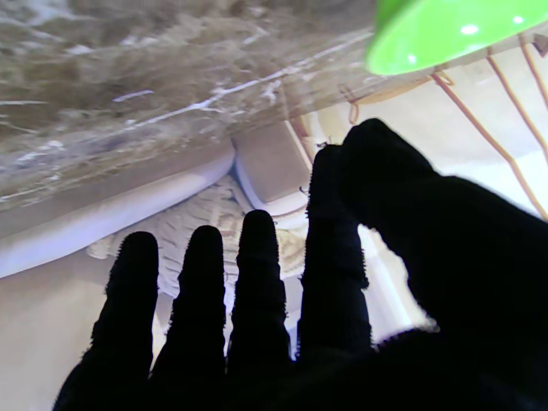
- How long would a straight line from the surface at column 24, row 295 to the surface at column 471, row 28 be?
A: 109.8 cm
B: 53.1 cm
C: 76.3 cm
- B
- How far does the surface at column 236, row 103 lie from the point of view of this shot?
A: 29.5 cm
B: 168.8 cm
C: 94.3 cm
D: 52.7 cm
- A
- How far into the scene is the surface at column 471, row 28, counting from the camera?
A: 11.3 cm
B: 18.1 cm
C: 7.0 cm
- B
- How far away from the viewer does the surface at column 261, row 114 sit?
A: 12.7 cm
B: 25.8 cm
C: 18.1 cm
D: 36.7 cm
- D
